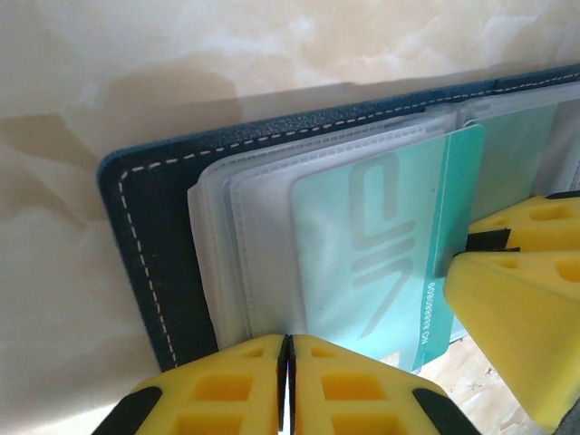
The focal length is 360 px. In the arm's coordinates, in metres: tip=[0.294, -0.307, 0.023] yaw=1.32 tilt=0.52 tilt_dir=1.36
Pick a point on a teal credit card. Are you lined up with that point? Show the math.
Teal credit card: pixel (381, 221)
Spot straight below the gripper: (272, 331)
Error right in the image ≈ 0.023 m
Error up in the image ≈ 0.034 m
Image right, in the arm's axes = (cos(yaw), sin(yaw)) = (cos(1.32), sin(1.32)) = (0.248, 0.969)
Image up, in the arm's axes = (-sin(yaw), cos(yaw)) = (-0.969, 0.248)
Move = error right · image right + error up · image up = 0.023 · (0.248, 0.969) + 0.034 · (-0.969, 0.248) = (-0.027, 0.031) m
Target = tip + move = (0.294, -0.307) + (-0.027, 0.031) = (0.267, -0.276) m
Distance to move = √((-0.027)² + 0.031²) = 0.041 m
Lined up (within 0.02 m)? 0.041 ≥ 0.02, so no
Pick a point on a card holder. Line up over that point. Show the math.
Card holder: pixel (146, 180)
Spot straight below the gripper: (272, 331)
Error right in the image ≈ -0.027 m
Error up in the image ≈ 0.050 m
Image right, in the arm's axes = (cos(yaw), sin(yaw)) = (cos(1.32), sin(1.32)) = (0.248, 0.969)
Image up, in the arm's axes = (-sin(yaw), cos(yaw)) = (-0.969, 0.248)
Move = error right · image right + error up · image up = -0.027 · (0.248, 0.969) + 0.050 · (-0.969, 0.248) = (-0.055, -0.014) m
Target = tip + move = (0.294, -0.307) + (-0.055, -0.014) = (0.239, -0.321) m
Distance to move = √((-0.055)² + (-0.014)²) = 0.057 m
Lined up before the move (within 0.02 m)? 0.057 ≥ 0.02, so no
